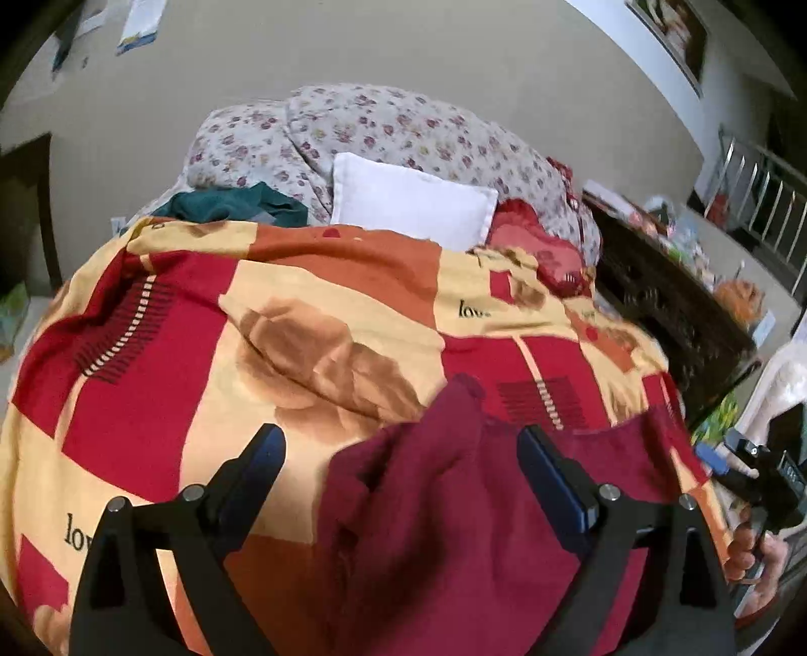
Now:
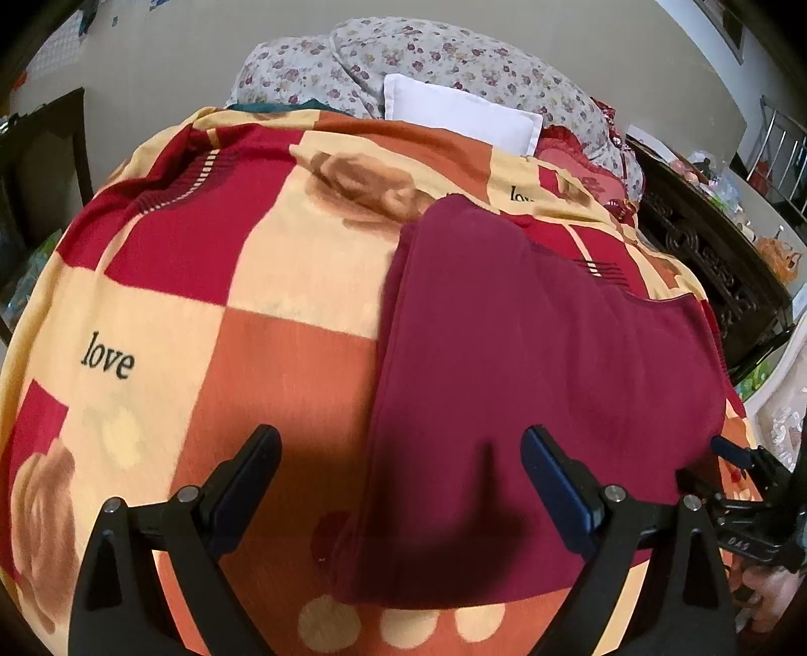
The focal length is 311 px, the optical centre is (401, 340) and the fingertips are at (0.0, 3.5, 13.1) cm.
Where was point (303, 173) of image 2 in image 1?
[234, 336]
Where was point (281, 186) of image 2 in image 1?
[213, 353]
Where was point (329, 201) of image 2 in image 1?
[260, 379]
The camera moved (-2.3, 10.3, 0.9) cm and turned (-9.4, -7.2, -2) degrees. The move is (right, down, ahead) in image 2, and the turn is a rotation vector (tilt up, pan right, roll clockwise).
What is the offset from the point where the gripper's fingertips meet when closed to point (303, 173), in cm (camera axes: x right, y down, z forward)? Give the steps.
In image 1: (234, 336)
Lens distortion: too large to triangulate
Depth ~ 24.3 cm
Right of the camera ~ -8.9 cm
Down from the camera ~ -15.1 cm
Offset = (right, down, depth) - fingertips = (-8.9, -15.1, 24.3) - (0.0, 3.5, 13.1) = (-8.9, -18.6, 11.2) cm
Would closing now pinch that exact spot? no
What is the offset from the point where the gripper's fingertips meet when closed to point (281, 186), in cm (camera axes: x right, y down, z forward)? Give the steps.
In image 1: (213, 353)
Lens distortion: too large to triangulate
Depth ~ 23.1 cm
Right of the camera ~ -10.4 cm
Down from the camera ~ -13.3 cm
Offset = (right, down, depth) - fingertips = (-10.4, -13.3, 23.1) - (0.0, 3.5, 13.1) = (-10.4, -16.8, 10.0) cm
Would closing now pinch that exact spot? no
